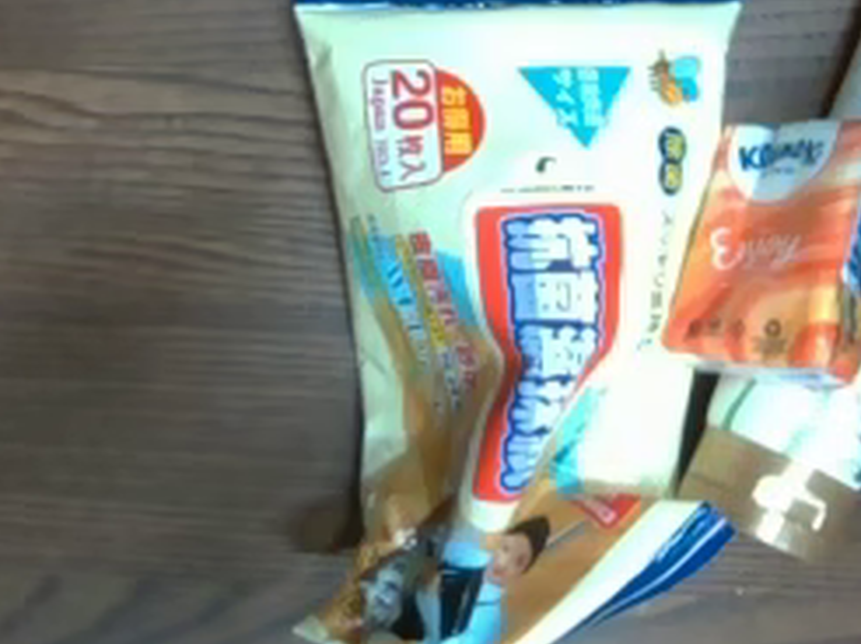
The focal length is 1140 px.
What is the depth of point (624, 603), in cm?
34.4
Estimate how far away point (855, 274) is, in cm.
31.5
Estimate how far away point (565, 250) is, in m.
0.318
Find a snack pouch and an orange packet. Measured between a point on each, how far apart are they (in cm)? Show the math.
Snack pouch: at (519, 89), depth: about 32.8 cm
Orange packet: at (768, 306), depth: about 32.4 cm
Gap across the image: about 9.4 cm
Depth gap = 32.8 - 32.4 = 0.4 cm
Distance = sqrt(gap across the image^2 + depth gap^2) = sqrt(9.4^2 + 0.4^2) = 9.4 cm
